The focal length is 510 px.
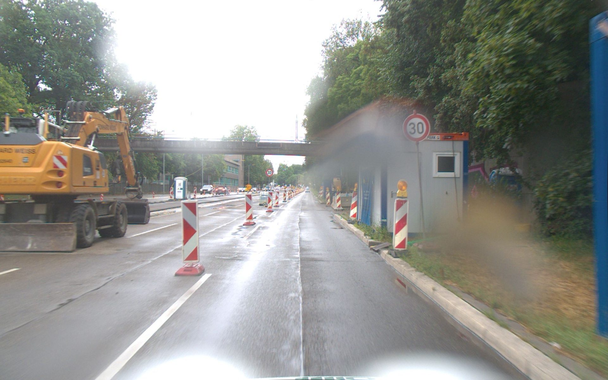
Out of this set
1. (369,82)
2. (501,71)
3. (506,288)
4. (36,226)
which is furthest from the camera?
(369,82)

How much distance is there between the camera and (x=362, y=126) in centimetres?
3575

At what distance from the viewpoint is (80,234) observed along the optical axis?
1203 centimetres

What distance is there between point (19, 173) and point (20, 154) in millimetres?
396

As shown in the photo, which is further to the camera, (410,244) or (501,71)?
(410,244)

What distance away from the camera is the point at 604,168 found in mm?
4479

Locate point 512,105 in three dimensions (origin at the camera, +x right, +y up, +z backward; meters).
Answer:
(4.10, 1.56, -10.31)

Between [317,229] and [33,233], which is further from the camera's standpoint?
[317,229]

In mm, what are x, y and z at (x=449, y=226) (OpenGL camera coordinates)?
(3937, -1068, -14325)

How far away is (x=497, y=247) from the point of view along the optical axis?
1187cm

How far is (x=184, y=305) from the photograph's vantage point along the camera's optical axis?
261 inches

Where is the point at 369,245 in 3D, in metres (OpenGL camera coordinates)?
(1.62, -1.50, -13.73)

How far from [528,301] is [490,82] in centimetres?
434

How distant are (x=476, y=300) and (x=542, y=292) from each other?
44.7 inches

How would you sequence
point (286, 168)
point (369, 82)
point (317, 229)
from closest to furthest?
point (317, 229) < point (369, 82) < point (286, 168)

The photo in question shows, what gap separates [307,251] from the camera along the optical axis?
40.5 ft

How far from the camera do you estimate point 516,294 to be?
6694 millimetres

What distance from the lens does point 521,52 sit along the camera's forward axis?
7721 mm

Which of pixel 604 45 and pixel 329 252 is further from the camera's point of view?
pixel 329 252

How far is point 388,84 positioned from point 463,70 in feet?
52.1

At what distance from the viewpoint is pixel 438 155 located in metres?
14.3

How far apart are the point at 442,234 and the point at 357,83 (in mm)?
47801

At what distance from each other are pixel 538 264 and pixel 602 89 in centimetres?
536
